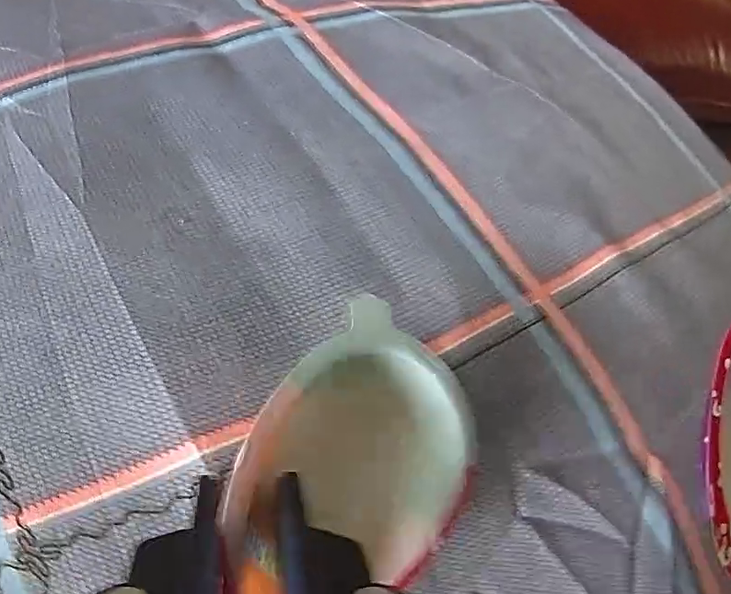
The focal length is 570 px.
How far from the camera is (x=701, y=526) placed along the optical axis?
0.153 m

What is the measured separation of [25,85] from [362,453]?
0.190m

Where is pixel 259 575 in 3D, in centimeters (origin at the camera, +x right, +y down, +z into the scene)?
(-1.9, 5.3, 9.8)

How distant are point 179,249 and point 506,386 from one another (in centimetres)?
10.4

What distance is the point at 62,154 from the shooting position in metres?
0.169

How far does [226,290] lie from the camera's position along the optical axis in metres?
0.156

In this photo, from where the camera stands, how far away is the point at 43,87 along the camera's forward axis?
18.6 cm

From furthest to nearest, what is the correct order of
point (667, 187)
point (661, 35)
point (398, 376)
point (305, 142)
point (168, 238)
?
point (661, 35) → point (667, 187) → point (305, 142) → point (168, 238) → point (398, 376)

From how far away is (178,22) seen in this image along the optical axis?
0.225 m

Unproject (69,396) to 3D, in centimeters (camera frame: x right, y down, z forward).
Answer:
(-7.5, 2.5, 12.8)

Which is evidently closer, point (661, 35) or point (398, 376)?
point (398, 376)

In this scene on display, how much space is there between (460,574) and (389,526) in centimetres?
2.7

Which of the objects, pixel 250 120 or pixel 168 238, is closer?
pixel 168 238

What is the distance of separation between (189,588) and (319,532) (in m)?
0.026

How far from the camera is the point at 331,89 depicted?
21.6cm

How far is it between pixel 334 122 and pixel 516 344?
103 millimetres

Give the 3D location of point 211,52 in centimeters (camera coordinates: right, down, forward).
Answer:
(-5.9, -10.3, 21.5)

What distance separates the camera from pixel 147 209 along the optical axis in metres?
0.164

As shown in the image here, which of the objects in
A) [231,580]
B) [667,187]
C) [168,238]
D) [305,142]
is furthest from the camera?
[667,187]

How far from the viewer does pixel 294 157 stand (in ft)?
0.623

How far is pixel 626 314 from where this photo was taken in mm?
189

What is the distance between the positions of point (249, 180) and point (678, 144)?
9.25 inches

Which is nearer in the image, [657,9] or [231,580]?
[231,580]
